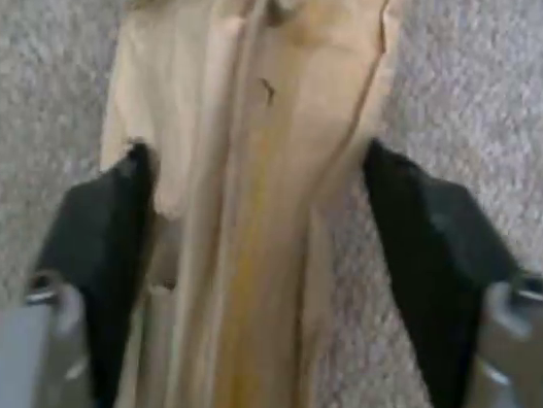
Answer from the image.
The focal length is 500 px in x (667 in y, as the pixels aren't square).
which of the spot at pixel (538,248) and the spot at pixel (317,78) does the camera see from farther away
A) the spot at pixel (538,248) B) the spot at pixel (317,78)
A
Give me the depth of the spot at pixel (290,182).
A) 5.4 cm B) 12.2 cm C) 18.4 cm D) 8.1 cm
B
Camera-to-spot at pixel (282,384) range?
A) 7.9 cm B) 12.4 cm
B
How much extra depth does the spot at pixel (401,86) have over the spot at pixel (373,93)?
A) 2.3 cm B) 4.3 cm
A
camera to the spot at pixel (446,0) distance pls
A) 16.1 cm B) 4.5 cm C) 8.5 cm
A
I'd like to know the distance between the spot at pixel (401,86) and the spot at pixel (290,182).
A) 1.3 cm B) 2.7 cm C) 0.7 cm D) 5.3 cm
D
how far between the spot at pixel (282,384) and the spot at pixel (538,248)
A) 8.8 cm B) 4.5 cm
A
